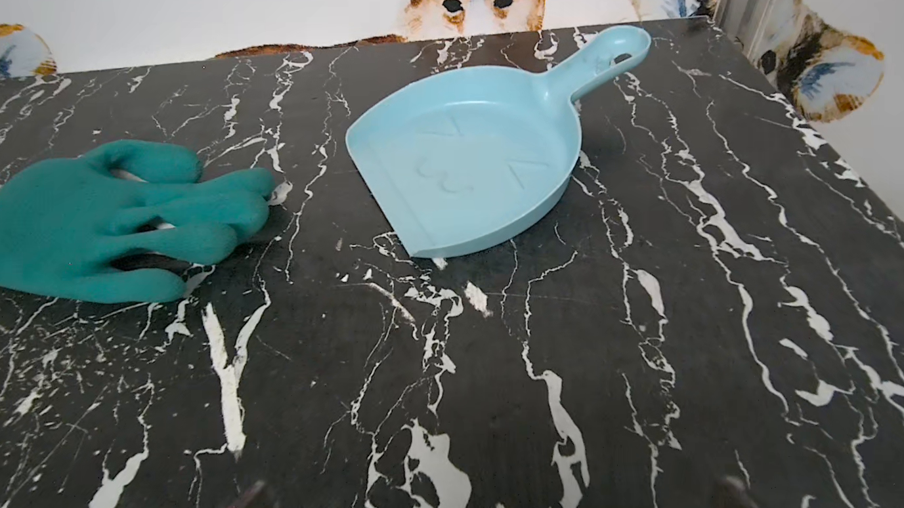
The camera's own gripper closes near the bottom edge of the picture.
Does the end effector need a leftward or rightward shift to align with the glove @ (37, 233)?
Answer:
I'm going with left.
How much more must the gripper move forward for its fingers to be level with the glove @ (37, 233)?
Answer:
14.7 centimetres more.
